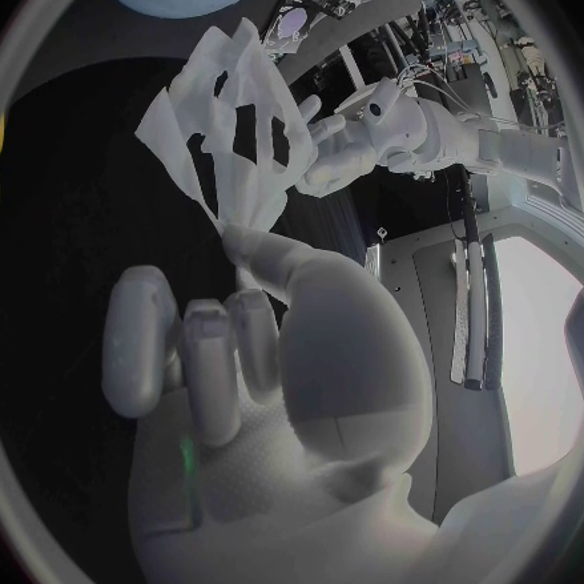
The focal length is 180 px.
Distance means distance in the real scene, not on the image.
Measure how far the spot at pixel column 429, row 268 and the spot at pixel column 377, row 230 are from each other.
44.4 in

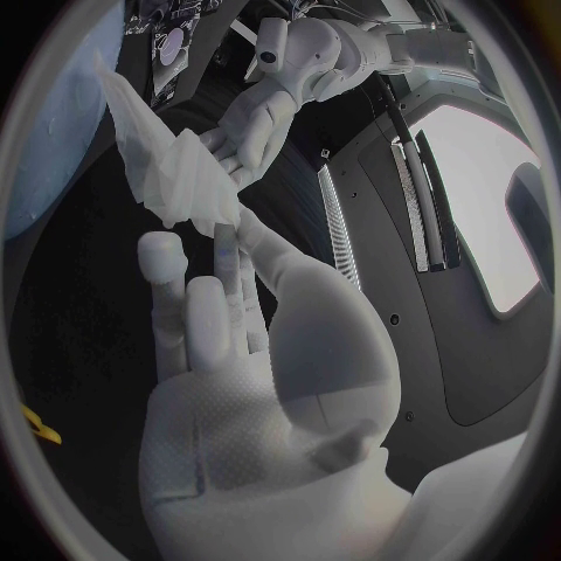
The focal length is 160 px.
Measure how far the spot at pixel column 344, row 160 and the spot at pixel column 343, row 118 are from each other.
24.9 in

